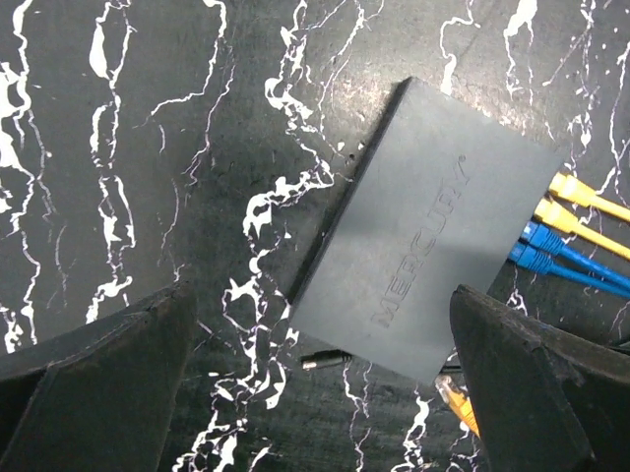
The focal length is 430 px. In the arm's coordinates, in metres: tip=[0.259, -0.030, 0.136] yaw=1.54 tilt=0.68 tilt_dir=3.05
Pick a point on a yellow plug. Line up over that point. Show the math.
Yellow plug: pixel (454, 397)
Where the gripper would land: (315, 230)
Offset right in the image ≈ 0.093 m
Offset up in the image ≈ -0.113 m
Image right, in the arm's axes = (cos(yaw), sin(yaw)) = (cos(1.54), sin(1.54)) = (0.031, 1.000)
Image up, in the arm's axes = (-sin(yaw), cos(yaw)) = (-1.000, 0.031)
Move = offset right · image right + offset up · image up = 0.093 · (0.031, 1.000) + (-0.113) · (-1.000, 0.031) = (0.116, 0.089) m
Goal = tip + move = (0.259, -0.030) + (0.116, 0.089) = (0.375, 0.059) m
Length of the move = √(0.116² + 0.089²) = 0.146 m
Lined up to begin with (within 0.02 m)? 0.146 ≥ 0.02, so no
